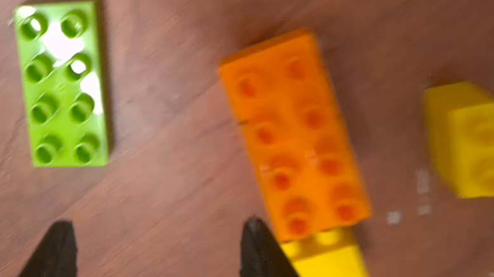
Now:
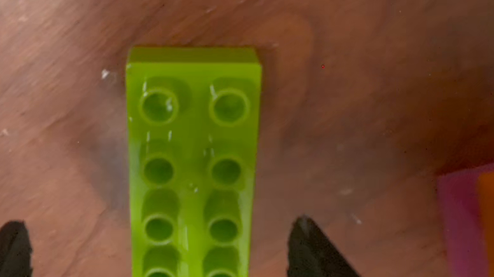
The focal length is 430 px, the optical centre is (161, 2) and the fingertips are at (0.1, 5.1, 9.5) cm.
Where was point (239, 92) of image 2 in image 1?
[76, 17]
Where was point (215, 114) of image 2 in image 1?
[62, 32]
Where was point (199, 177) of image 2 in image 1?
[63, 80]
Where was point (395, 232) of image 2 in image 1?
[212, 127]
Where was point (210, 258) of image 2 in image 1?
[77, 140]
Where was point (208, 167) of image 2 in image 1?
[64, 71]
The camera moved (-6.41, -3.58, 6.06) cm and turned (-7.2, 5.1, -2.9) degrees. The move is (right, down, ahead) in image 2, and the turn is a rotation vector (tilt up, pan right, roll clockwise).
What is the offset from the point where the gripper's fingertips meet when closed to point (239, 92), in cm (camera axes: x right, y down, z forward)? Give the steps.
In image 1: (76, 17)
Lens distortion: small
Without the rotation = (76, 17) rotated by (7.2, -5.1, 2.9) degrees = (36, -43)
Shift in x = 36 - 239 = -203 px
Pixels from centre = 36 - 161 = -125 px
Depth = (focal length * move right - pixels from centre * move ahead) / shift = (430 * (-6.41) - (-125) * 6.06) / (-203) = (-2756.3 - (-757.5)) / (-203) = -1998.8 / (-203) = 9.8 cm
Right of the camera ≈ 1.8 cm
Down from the camera ≈ 1.9 cm
From the fingertips = (right, down, depth) - fingertips = (1.8, 1.9, 9.8) - (0.1, 5.1, 9.5) = (1.7, -3.2, 0.3) cm
Between the fingers? no
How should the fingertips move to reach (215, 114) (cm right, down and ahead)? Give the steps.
In image 1: (62, 32)
Lens distortion: small
Without the rotation = (62, 32) rotated by (7.2, -5.1, 2.9) degrees = (21, -28)
Shift in x = 21 - 215 = -194 px
Pixels from centre = 21 - 161 = -140 px
Depth = (focal length * move right - pixels from centre * move ahead) / shift = (430 * (-6.41) - (-140) * 6.06) / (-194) = (-2756.3 - (-848.4)) / (-194) = -1907.9 / (-194) = 9.8 cm
Right of the camera ≈ 1.2 cm
Down from the camera ≈ 2.4 cm
From the fingertips = (right, down, depth) - fingertips = (1.2, 2.4, 9.8) - (0.1, 5.1, 9.5) = (1.1, -2.7, 0.3) cm
Between the fingers? no
